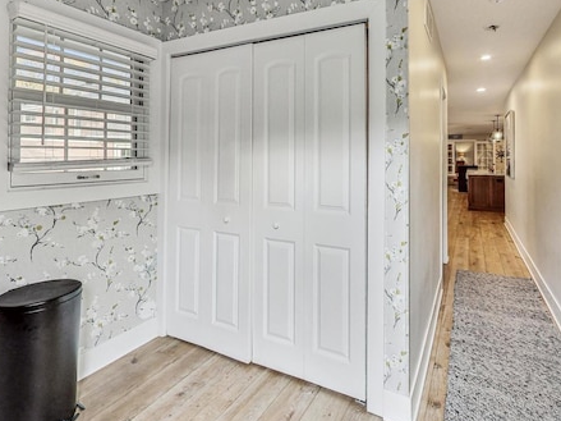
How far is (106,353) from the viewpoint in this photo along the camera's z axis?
236cm

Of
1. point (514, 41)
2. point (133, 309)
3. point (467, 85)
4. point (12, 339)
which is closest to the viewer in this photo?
point (12, 339)

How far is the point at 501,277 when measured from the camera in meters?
3.67

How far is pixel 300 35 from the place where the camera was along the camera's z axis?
75.8 inches

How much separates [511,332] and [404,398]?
1.41 meters

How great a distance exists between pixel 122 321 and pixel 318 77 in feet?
6.70

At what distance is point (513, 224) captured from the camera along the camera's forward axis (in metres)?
5.33

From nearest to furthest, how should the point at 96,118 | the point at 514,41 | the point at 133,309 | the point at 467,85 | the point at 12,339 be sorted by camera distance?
the point at 12,339 → the point at 96,118 → the point at 133,309 → the point at 514,41 → the point at 467,85

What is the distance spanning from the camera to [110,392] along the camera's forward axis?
209 centimetres

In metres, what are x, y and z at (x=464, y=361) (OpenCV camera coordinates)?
(1.21, 0.98, 2.18)

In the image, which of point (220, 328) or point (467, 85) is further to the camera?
point (467, 85)

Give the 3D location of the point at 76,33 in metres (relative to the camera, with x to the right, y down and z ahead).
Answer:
(-1.14, -0.99, 2.00)

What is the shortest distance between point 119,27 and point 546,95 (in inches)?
137

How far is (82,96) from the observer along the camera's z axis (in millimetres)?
2108

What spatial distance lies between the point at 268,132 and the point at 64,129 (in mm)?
1127

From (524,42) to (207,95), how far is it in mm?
3117

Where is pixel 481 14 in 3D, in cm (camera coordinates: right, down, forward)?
(161, -156, 254)

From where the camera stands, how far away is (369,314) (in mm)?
1790

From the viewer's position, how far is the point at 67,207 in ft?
6.94

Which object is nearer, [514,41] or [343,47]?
[343,47]

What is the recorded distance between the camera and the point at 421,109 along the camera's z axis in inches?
77.2

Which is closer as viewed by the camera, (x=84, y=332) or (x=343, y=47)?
(x=343, y=47)

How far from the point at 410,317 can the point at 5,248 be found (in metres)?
2.10
